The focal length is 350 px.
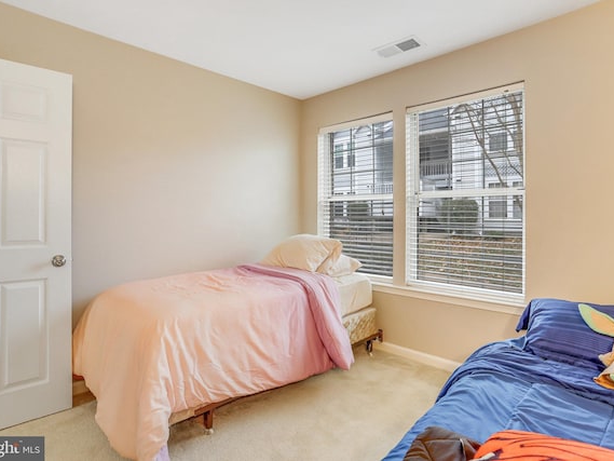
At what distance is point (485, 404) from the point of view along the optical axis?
1.23 m

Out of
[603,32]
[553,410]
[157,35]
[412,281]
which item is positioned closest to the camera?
[553,410]

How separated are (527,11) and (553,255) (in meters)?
1.62

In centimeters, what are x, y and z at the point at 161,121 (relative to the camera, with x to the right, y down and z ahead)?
(-123, -92, 299)

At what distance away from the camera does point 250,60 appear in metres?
3.04

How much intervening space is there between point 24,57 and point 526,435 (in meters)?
3.29

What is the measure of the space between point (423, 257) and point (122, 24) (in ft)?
9.75

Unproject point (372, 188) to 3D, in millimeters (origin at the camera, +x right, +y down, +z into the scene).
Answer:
(672, -427, 3546)

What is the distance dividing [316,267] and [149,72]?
212cm

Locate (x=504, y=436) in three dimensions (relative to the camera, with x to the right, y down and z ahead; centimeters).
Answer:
(51, 53, 89)

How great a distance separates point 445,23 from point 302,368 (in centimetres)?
258

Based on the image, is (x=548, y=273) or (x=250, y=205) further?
(x=250, y=205)

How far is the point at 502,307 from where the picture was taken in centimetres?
257

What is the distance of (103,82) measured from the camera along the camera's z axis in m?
2.67

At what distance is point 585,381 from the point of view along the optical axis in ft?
4.47

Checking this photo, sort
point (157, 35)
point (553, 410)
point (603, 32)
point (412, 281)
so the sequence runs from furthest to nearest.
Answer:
point (412, 281)
point (157, 35)
point (603, 32)
point (553, 410)

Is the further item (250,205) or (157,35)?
(250,205)

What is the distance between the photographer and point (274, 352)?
2269 mm

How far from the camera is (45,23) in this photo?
243 cm

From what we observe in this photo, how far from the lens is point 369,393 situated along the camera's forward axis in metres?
2.50

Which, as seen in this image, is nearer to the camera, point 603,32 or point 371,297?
point 603,32

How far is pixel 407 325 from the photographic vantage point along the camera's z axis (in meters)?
3.13

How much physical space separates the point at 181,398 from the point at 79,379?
3.95 ft
